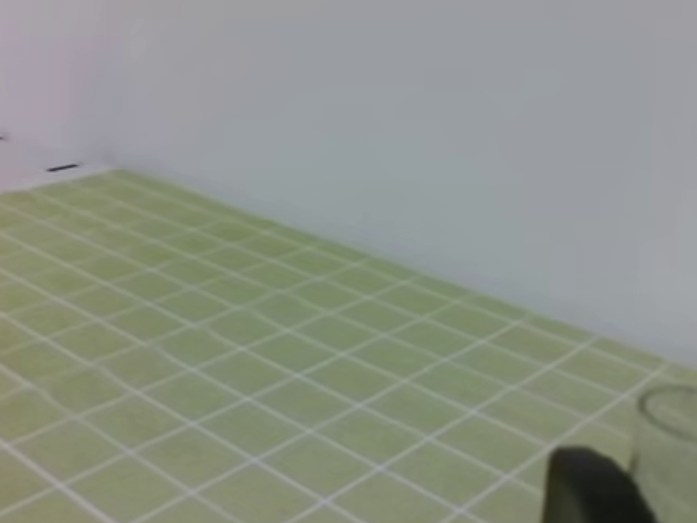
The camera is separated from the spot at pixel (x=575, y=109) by 59.7 cm.
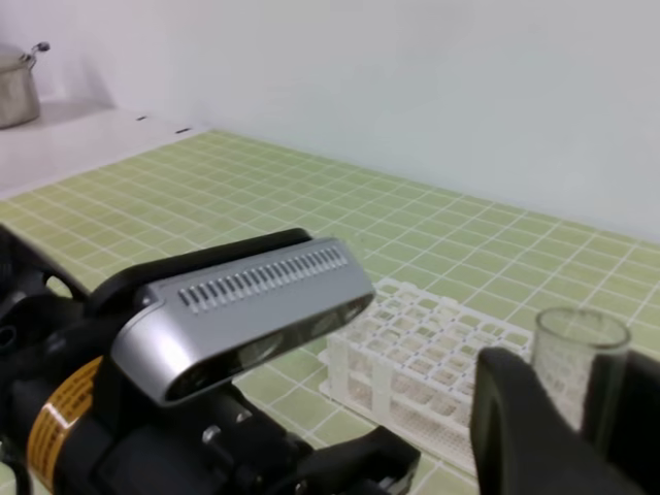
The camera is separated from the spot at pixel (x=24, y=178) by 105.6 cm.
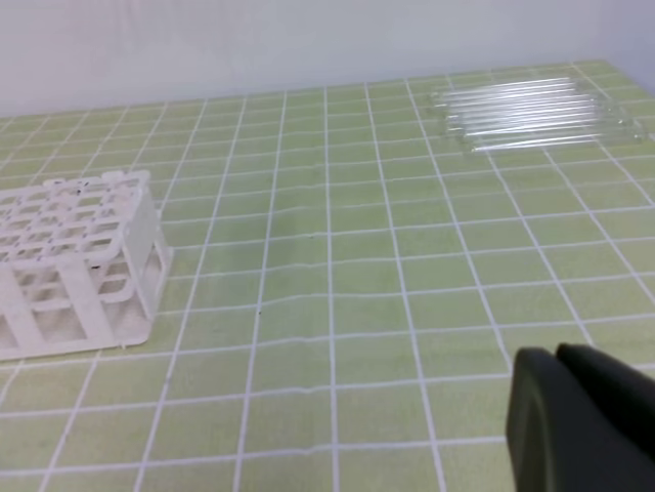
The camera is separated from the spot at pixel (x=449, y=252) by 42.8 cm.
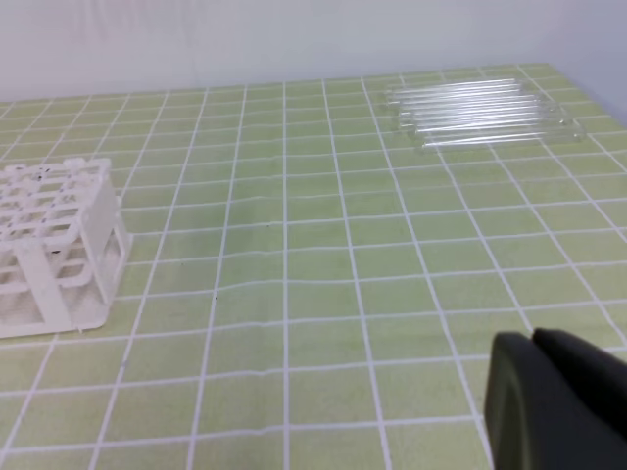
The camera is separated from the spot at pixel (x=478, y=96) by 64.9 cm.
